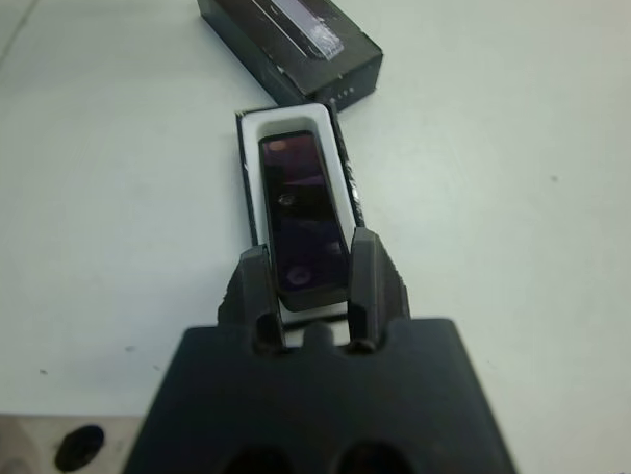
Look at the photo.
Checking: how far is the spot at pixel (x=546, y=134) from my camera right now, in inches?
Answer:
7.2 in
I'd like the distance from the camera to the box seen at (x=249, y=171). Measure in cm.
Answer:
13.4 cm
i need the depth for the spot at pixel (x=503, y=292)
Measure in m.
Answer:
0.144 m
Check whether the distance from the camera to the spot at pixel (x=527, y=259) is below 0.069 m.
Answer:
no
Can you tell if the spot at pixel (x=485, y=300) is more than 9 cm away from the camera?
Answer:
yes
